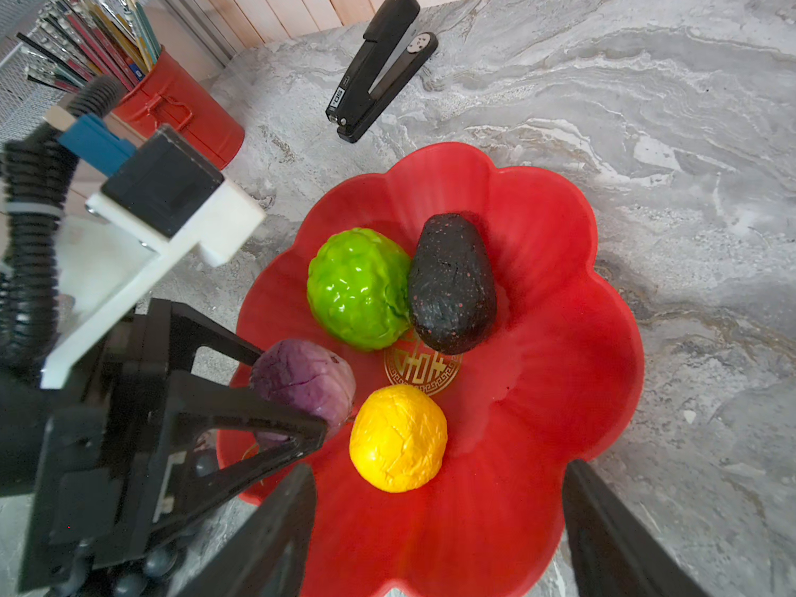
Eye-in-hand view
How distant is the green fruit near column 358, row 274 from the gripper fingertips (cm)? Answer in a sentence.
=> The distance separating the green fruit near column 358, row 274 from the fingertips is 13.7 cm.
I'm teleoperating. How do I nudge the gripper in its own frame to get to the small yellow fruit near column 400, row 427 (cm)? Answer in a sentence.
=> Measured from the fingertips in the gripper's frame, the small yellow fruit near column 400, row 427 lies 1.6 cm left, 5.7 cm down and 6.8 cm forward.
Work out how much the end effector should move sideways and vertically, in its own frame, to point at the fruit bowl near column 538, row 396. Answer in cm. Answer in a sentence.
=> The alignment correction needed for the fruit bowl near column 538, row 396 in the gripper's frame is 5.9 cm right and 5.8 cm down.
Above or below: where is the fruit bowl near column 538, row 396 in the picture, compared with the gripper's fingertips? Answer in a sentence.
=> The fruit bowl near column 538, row 396 appears above the gripper's fingertips in the picture.
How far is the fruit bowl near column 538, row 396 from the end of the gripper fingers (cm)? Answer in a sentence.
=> The fruit bowl lies roughly 12.1 cm from the fingertips.
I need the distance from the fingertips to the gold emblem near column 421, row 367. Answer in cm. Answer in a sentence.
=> The Euclidean distance from the gripper fingertips to the gold emblem near column 421, row 367 is 14.9 cm.
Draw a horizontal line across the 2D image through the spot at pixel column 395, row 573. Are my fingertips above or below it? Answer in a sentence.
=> The fingertips appear above the spot at pixel column 395, row 573 in the 2D image.
